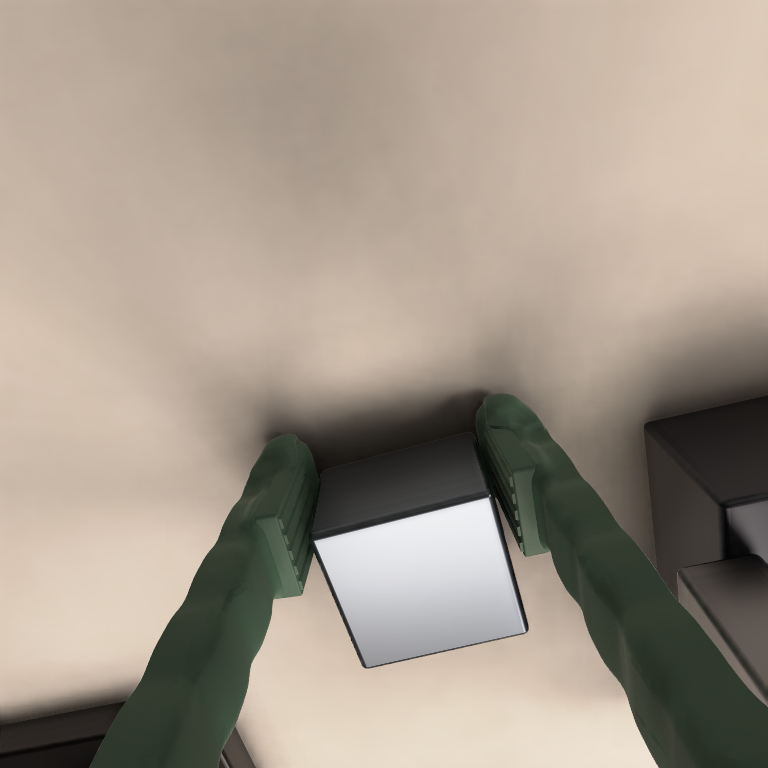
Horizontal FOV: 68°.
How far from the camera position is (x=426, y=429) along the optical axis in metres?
0.175

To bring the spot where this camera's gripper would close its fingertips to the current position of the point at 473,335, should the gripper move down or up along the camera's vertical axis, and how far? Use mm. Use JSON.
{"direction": "up", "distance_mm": 39}

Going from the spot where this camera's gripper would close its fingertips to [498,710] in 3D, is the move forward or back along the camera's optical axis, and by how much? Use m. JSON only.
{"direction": "forward", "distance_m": 0.045}

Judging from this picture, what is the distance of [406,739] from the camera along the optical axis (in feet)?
0.742

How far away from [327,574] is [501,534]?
0.156 feet

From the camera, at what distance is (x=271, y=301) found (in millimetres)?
160

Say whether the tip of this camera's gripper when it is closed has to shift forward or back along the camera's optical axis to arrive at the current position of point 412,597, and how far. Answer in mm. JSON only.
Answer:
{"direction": "back", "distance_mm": 20}

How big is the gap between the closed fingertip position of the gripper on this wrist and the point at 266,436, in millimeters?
42

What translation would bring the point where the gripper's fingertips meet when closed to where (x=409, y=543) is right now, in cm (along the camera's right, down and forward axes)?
(0.2, 1.7, -2.7)

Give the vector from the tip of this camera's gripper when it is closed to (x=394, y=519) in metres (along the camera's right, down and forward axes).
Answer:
(-0.002, 0.010, -0.029)

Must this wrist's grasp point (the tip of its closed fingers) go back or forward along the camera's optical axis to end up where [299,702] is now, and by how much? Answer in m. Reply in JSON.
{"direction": "forward", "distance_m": 0.044}

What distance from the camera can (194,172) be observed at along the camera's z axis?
147mm

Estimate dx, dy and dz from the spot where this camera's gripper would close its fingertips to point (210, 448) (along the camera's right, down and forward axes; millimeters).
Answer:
(-59, -5, 2)

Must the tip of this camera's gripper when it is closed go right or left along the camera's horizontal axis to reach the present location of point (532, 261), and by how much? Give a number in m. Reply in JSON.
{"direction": "right", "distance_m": 0.036}

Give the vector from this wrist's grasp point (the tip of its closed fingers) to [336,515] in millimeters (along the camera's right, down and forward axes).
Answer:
(-18, 10, -22)

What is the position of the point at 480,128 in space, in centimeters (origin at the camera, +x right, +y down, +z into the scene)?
(2.4, -6.5, 14.3)

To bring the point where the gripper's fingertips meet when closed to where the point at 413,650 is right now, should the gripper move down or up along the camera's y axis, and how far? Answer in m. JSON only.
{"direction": "down", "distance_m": 0.051}

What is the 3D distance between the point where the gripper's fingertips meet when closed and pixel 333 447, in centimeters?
2.1

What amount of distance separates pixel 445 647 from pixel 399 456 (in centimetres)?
5.6

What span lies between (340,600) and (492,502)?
0.050m
